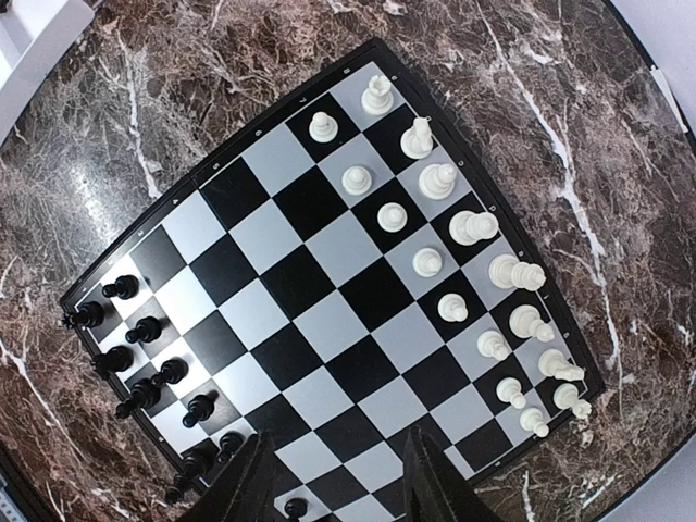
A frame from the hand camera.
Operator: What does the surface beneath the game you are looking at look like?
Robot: It is a brown, marble-patterned surface with pale veins.
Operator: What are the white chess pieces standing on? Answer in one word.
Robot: Chessboard
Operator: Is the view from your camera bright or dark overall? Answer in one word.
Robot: Bright
Operator: the depth at the board at column 326, row 272? No need to be exact.
Robot: about 0.21m
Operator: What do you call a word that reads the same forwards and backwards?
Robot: A palindrome
